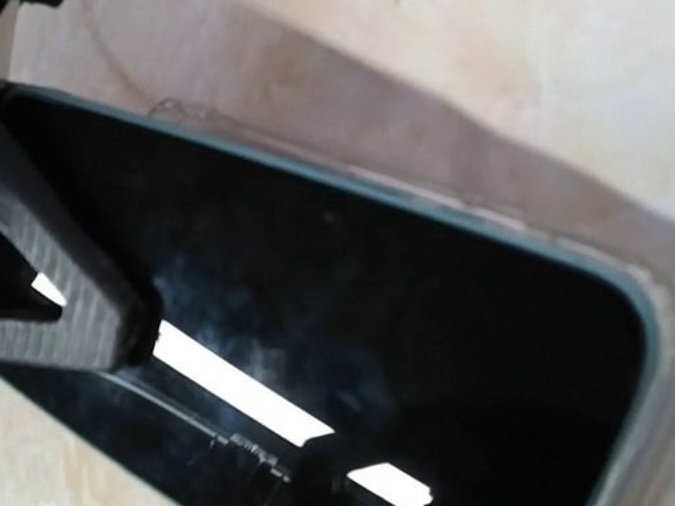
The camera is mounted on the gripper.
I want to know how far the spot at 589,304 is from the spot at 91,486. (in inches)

7.3

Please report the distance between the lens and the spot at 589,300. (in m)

0.086

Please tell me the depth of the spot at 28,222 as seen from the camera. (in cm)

12.5

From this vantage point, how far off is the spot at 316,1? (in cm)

16.0

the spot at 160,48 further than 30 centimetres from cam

No

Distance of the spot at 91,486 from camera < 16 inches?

Yes

